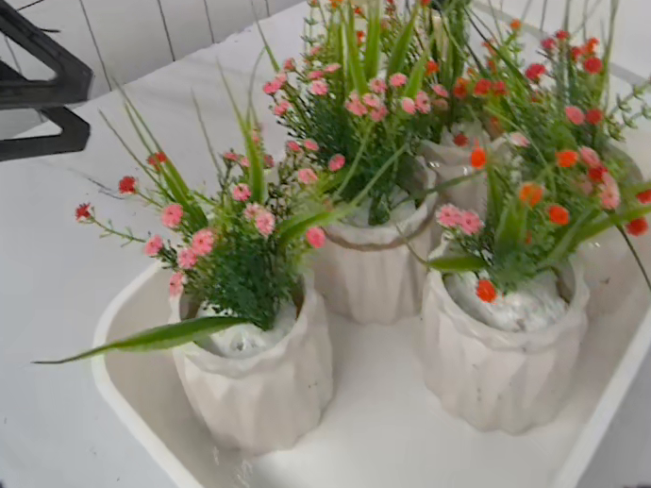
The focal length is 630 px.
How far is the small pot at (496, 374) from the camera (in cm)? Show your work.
Physical size ≈ 8.1 cm
Edge pixels: (423, 337), (579, 350)
Size in the image = √((579 − 423)² + (350 − 337)²) = 157 px
Distance = focal length × physical size ÷ size in the image = 630 × 8.1 ÷ 157 = 32.5 cm
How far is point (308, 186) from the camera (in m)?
0.327
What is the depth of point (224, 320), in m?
0.311
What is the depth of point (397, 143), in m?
0.362
